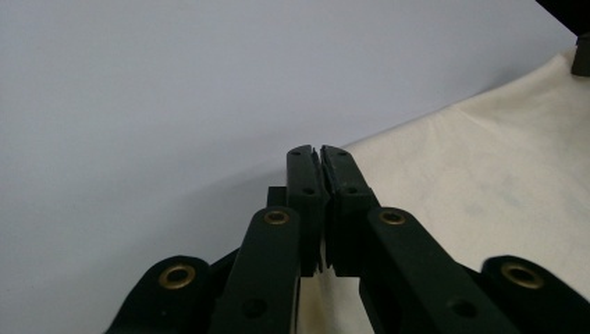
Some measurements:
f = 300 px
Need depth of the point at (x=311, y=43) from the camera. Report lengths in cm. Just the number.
20.0
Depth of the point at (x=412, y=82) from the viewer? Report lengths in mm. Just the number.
212
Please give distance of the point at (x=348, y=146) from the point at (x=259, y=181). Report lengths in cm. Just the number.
5.5
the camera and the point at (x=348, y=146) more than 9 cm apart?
Yes
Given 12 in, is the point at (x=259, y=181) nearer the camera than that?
Yes
